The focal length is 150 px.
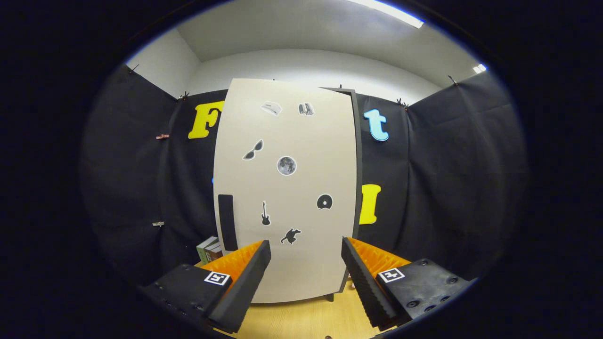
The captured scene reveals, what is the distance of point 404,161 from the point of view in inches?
33.99

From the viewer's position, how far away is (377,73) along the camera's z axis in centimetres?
87.1

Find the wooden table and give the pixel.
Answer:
(306,320)

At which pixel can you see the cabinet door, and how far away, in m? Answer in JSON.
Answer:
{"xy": [287, 188], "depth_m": 0.322}

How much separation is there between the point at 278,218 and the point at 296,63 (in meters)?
1.149

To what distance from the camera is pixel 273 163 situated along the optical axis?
317 mm

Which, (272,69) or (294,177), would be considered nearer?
(294,177)

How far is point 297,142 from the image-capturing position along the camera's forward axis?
0.330 m

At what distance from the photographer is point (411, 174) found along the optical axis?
2.794 feet

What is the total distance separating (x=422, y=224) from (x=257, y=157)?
102.5 cm

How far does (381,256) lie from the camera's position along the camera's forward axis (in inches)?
3.68

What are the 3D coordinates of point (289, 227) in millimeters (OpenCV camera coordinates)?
(-33, 129, 320)

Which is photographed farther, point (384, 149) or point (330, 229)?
point (384, 149)

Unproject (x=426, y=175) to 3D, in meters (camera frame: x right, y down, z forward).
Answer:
(0.736, 0.001, 0.732)

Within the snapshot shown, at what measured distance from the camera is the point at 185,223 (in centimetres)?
72.9

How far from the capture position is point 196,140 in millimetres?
741

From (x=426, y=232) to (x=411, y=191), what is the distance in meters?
0.335

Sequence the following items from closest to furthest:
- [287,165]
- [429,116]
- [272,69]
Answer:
[287,165] < [429,116] < [272,69]

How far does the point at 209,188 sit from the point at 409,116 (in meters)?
1.416
